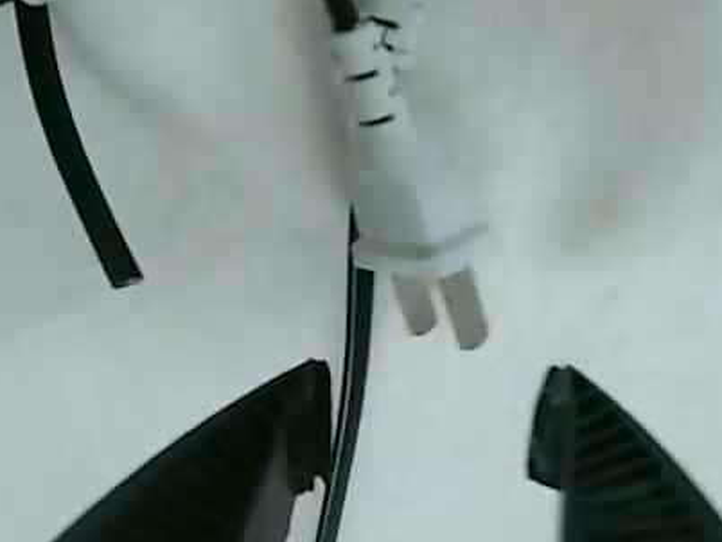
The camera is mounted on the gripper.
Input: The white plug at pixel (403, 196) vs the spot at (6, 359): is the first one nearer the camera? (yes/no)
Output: Yes.
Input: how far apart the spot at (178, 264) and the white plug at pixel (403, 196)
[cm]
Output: 5cm.
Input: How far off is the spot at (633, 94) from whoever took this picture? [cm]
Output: 13cm.
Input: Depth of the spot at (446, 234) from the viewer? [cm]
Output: 14cm.
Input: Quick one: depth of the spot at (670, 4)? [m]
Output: 0.12m.
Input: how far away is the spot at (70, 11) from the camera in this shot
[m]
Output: 0.14m.
